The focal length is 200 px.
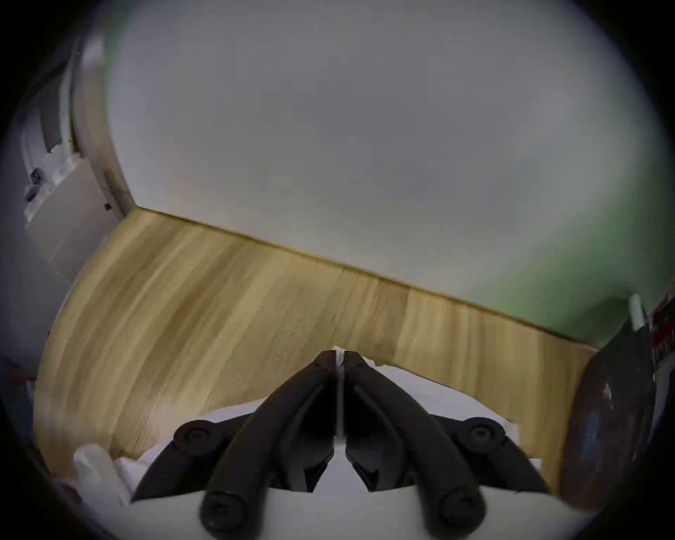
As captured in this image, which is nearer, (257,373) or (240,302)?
(257,373)

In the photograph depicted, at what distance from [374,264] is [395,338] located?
8.3cm

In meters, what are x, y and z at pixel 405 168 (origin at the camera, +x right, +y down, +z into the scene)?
(0.051, -0.078, 0.134)

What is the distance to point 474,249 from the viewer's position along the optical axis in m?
0.162

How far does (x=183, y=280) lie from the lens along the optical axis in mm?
206

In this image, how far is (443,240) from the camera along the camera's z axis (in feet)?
0.551

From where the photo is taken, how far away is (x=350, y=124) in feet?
0.398

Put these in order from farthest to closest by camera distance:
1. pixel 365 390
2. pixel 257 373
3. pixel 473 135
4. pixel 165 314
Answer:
pixel 165 314 > pixel 257 373 > pixel 473 135 > pixel 365 390

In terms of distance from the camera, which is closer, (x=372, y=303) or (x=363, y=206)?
(x=363, y=206)

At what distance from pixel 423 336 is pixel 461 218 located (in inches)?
4.69

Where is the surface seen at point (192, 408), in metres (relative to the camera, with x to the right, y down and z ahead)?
(-0.135, 0.128, 0.123)

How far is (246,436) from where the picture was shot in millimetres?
43

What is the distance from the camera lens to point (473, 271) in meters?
0.179

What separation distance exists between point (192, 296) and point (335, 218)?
0.617 feet

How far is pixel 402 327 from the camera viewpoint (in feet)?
0.624

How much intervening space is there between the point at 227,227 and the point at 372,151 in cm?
22.0

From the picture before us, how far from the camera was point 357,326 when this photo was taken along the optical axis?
0.622ft

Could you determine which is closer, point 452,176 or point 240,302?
point 452,176

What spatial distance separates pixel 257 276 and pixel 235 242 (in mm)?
71

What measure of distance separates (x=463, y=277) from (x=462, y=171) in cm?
11.7

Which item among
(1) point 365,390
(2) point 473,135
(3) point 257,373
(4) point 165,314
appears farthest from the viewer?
(4) point 165,314

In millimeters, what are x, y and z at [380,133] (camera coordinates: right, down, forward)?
(31, -98, 120)

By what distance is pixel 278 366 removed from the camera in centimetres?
16.1
